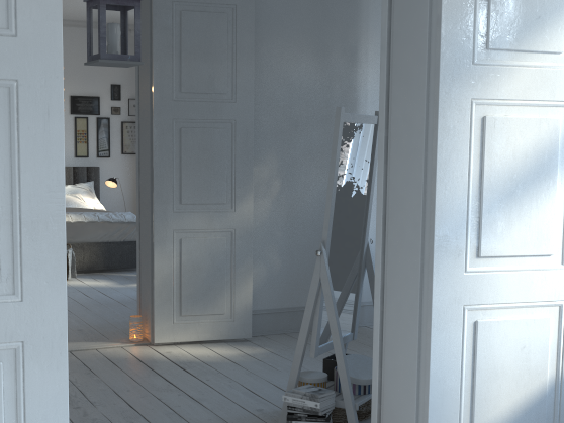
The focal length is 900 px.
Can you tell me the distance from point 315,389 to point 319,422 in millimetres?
150

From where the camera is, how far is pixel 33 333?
249cm

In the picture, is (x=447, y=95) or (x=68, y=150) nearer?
(x=447, y=95)

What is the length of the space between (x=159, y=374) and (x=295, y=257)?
1576 mm

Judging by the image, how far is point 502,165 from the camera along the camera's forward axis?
10.3 feet

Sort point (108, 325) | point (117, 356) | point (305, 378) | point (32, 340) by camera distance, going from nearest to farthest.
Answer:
point (32, 340) → point (305, 378) → point (117, 356) → point (108, 325)

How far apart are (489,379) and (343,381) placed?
0.92m

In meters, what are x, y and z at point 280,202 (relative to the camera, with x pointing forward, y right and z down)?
(6.27, -0.01, -0.06)

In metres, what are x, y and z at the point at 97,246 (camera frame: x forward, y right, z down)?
(9.17, -1.89, 0.36)

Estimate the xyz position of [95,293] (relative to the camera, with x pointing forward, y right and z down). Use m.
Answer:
(7.96, -1.67, 0.73)

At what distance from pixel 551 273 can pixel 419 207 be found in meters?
0.55

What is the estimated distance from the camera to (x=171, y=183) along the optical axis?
229 inches

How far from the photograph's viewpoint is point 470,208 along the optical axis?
123 inches

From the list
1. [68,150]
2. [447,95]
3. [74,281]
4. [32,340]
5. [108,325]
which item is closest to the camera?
[32,340]

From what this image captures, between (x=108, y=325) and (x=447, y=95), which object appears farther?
(x=108, y=325)

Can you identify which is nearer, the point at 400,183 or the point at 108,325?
the point at 400,183

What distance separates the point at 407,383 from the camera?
128 inches

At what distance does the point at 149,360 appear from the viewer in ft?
17.9

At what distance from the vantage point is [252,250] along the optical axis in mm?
6007

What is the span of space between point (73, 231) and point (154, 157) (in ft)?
11.6

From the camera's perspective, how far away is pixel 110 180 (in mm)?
10776

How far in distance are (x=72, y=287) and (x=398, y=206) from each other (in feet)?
18.3

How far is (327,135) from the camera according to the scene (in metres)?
6.41
